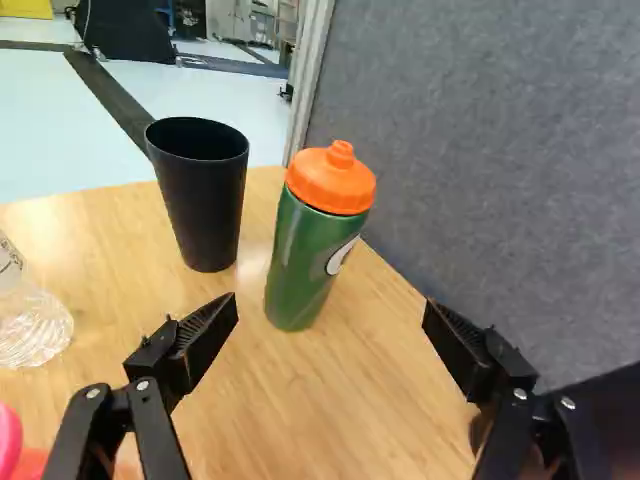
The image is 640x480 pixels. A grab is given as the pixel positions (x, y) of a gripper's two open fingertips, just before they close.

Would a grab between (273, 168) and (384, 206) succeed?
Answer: Yes

